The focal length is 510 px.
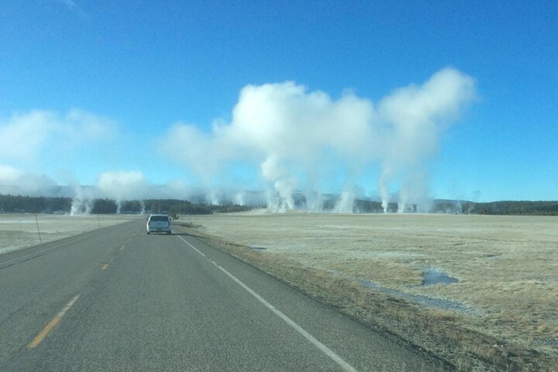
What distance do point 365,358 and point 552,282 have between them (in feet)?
48.5

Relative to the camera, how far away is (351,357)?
23.5 feet

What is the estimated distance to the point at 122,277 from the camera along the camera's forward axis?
1619 cm

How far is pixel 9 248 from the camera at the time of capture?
3300 centimetres

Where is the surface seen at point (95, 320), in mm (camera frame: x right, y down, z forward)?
(-3410, 2496, 9531)

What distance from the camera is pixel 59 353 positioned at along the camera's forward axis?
285 inches

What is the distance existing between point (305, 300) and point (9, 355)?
267 inches

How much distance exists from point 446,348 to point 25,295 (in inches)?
393

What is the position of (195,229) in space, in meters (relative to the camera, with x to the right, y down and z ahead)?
(-10.75, 5.69, 66.56)

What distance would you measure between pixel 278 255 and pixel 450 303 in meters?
15.6

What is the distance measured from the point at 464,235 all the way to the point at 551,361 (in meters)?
45.4

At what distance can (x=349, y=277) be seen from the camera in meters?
19.8

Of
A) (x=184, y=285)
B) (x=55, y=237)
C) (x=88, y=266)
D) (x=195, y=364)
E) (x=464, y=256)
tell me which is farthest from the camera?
(x=55, y=237)

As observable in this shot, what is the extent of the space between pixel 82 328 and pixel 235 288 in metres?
5.52

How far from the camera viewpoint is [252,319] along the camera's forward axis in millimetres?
9711

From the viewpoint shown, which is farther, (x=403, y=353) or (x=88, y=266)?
(x=88, y=266)

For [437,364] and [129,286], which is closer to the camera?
[437,364]

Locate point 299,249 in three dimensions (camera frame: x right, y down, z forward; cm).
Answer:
(135, 419, 3366)

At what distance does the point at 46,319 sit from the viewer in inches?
381

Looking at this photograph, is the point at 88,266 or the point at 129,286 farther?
the point at 88,266

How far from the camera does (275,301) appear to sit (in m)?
11.9

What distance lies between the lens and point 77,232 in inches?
2287

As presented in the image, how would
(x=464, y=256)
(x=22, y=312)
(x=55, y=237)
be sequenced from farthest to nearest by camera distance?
1. (x=55, y=237)
2. (x=464, y=256)
3. (x=22, y=312)
